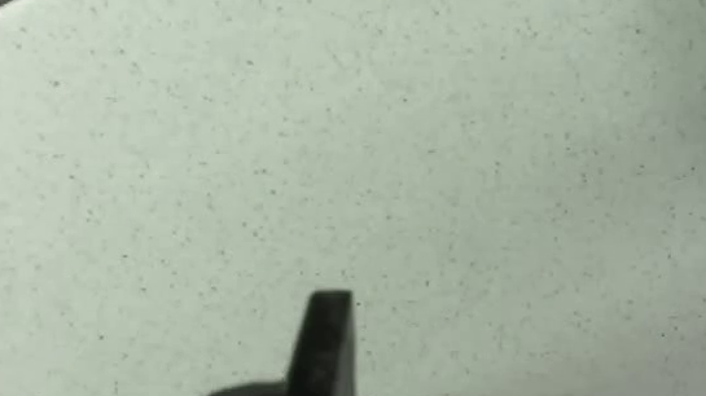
What's the distance between point (329, 70) and point (601, 89) in centimeters? Leave out the unit. 11.9
What's the z-distance of the table at (367, 119) from the camera in centimeters? Leave out the unit. 42.1
what is distance of point (531, 82) to the camera
Give it in centimeters. Leave out the unit. 41.0
Estimate the distance between the camera and point (591, 92). Give it in centimeters. Leave out the unit. 41.1
Relative to the camera, is point (182, 394) farther off than point (329, 70)? yep
